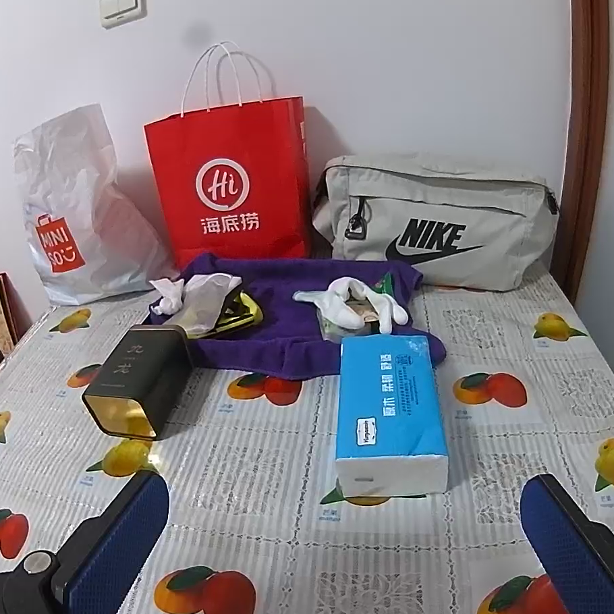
Which of the two, the white Miniso plastic bag located at (x=94, y=248) or the blue tissue pack located at (x=391, y=437), is wider in reality? Return JSON.
=> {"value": "white Miniso plastic bag"}
Toward the grey Nike pouch located at (x=465, y=224): does the blue tissue pack located at (x=391, y=437) go closer to the camera or farther from the camera? Return JSON.
=> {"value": "farther"}
The white Miniso plastic bag located at (x=94, y=248) is the goal; which way does the blue tissue pack located at (x=391, y=437) move relative to the camera: farther or closer? Return JSON.
=> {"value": "farther"}
Which direction, right or left, gets the grey Nike pouch located at (x=465, y=224) over to the white Miniso plastic bag located at (x=94, y=248)? Return JSON.
=> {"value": "left"}
In terms of the image's left and right, which way does the red paper bag located at (x=229, y=169) go to reach the white Miniso plastic bag located at (x=94, y=248)? Return JSON.
=> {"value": "left"}
The blue tissue pack located at (x=391, y=437) is fixed in place. Closer to the camera or farther from it: which way does the red paper bag located at (x=229, y=169) have to go to reach it? Return JSON.
=> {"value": "closer"}
In terms of the image's left and right, which way does the blue tissue pack located at (x=391, y=437) go to reach the white Miniso plastic bag located at (x=94, y=248)? Return JSON.
=> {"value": "left"}
